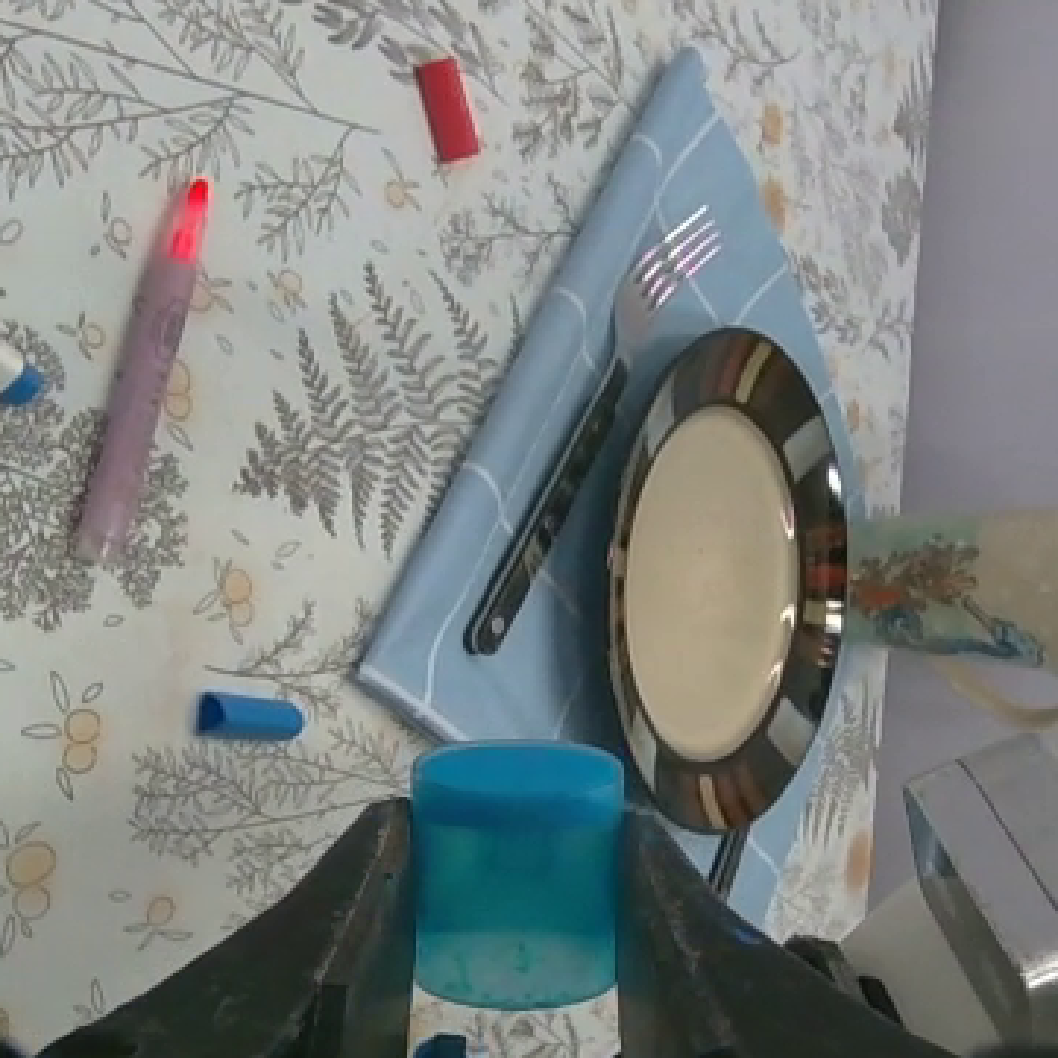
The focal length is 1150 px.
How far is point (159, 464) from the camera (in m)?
0.307
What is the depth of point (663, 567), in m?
0.490
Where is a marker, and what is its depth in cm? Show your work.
Position in the image: (159, 306)
Endpoints: (96, 562), (194, 178)
Span in pixels = sqrt((194 - 96)^2 + (562 - 178)^2) = 396 px
Actual span: about 10.5 cm
Depth = focal length * actual span / span in pixels = 1150 * 10.5 / 396 = 30.5 cm
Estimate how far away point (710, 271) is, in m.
0.499
